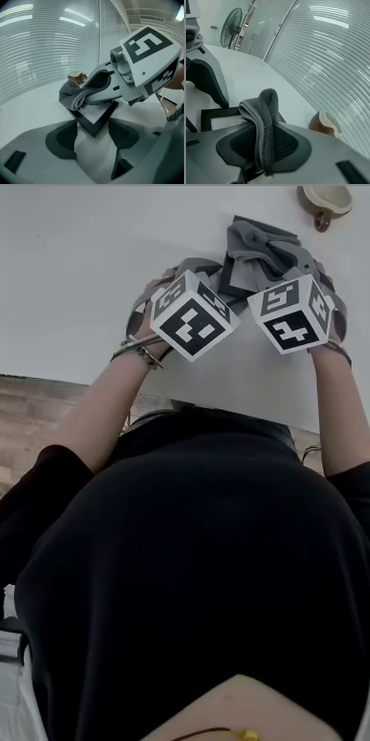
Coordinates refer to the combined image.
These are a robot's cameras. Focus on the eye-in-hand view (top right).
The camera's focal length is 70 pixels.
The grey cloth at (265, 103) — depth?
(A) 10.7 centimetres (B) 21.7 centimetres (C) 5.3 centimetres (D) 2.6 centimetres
A
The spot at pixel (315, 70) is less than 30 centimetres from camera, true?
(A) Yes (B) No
B
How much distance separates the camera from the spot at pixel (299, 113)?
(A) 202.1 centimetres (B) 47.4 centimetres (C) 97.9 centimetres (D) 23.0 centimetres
D
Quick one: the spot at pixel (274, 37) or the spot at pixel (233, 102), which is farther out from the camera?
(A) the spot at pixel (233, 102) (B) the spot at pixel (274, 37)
B
